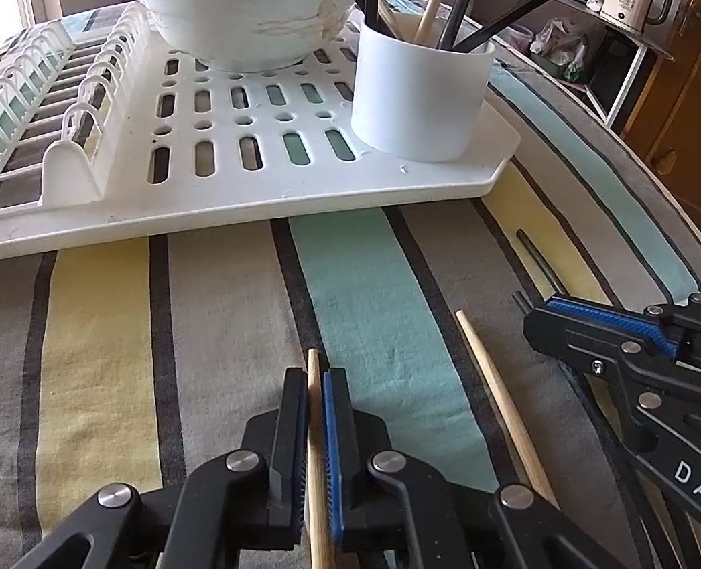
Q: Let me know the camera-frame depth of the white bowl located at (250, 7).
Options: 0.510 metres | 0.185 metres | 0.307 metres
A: 0.185 metres
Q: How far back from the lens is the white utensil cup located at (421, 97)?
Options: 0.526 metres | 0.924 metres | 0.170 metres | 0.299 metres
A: 0.170 metres
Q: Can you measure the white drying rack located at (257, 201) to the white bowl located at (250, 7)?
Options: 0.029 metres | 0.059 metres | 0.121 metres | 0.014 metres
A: 0.121 metres
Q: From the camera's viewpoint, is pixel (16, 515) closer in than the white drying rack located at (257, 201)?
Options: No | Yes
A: Yes
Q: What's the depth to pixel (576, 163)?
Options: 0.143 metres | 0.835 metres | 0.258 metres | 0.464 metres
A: 0.258 metres
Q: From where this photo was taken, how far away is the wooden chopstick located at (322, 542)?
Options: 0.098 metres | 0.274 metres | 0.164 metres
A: 0.098 metres
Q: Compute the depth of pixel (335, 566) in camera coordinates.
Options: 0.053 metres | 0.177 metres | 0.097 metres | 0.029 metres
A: 0.097 metres
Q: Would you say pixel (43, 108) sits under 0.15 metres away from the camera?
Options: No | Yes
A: No
